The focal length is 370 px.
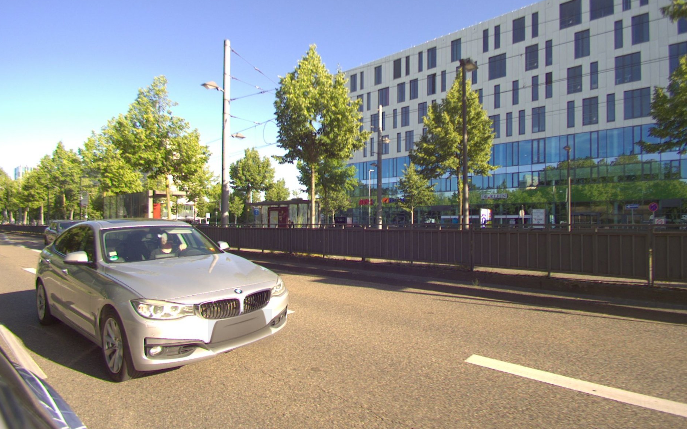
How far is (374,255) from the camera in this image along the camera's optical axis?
9.15 m

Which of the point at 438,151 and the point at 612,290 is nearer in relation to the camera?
the point at 612,290

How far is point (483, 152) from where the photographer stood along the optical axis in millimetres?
20548

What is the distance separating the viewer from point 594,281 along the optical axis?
6.11 metres

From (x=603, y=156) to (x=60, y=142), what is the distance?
5011cm

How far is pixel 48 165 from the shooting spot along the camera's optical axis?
98.4 ft

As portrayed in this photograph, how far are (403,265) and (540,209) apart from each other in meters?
36.7

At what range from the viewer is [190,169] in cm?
1822

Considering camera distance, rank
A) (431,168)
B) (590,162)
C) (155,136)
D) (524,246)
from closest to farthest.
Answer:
1. (524,246)
2. (155,136)
3. (431,168)
4. (590,162)

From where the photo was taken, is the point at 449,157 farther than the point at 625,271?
Yes

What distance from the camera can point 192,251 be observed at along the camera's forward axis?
5.41 metres

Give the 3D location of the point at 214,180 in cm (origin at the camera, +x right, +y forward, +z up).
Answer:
(-1442, 4073, 372)

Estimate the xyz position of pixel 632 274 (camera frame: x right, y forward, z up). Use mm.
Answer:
(4549, 5821, -926)

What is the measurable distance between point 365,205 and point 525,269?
4861 cm

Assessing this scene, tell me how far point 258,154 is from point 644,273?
30.4 metres

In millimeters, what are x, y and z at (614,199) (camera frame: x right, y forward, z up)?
(26287, 35811, 1449)

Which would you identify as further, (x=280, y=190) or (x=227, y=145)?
(x=280, y=190)

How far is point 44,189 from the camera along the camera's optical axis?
121ft

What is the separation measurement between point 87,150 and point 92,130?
142 cm

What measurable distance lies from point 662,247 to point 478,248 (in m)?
2.82

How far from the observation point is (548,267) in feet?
21.9

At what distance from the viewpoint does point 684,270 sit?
5501 mm

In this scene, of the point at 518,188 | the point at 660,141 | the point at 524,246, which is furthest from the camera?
the point at 518,188
